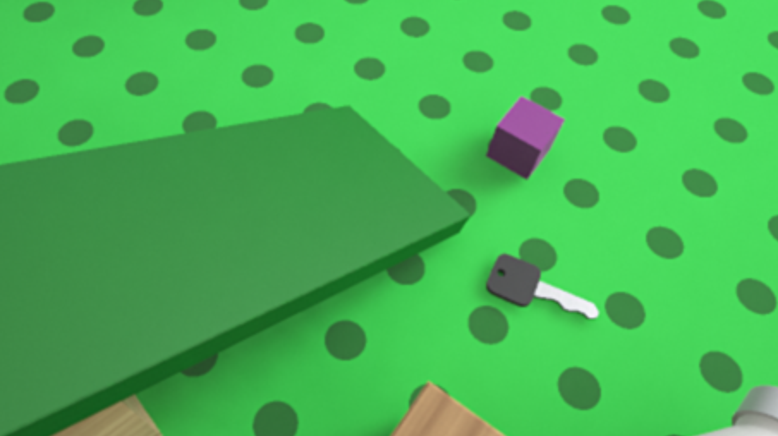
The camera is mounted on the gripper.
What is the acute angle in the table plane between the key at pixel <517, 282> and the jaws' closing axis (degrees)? 27°
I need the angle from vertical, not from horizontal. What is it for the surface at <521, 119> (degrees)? 90°
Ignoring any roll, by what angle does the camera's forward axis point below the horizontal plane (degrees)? 59°
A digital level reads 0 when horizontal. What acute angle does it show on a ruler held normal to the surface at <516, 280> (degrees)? 90°
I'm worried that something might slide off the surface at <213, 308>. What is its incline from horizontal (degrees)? 28°
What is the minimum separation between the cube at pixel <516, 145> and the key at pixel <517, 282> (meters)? 0.049 metres
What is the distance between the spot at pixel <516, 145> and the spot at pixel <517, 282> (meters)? 0.071 metres
